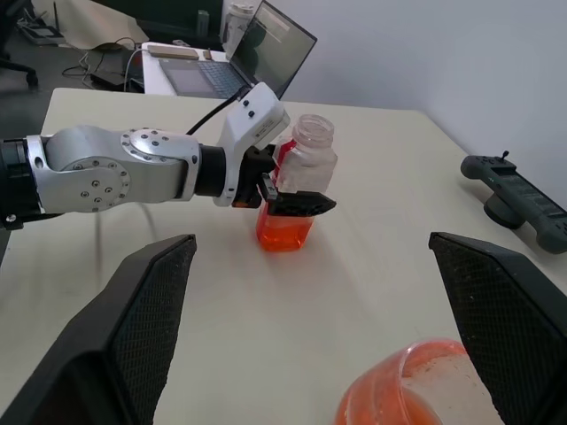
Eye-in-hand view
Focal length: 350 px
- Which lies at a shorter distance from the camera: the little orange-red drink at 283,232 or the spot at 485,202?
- the little orange-red drink at 283,232
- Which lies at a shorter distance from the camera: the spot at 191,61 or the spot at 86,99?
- the spot at 86,99
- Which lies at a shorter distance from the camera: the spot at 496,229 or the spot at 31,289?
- the spot at 31,289
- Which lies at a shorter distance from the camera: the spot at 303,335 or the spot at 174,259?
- the spot at 174,259
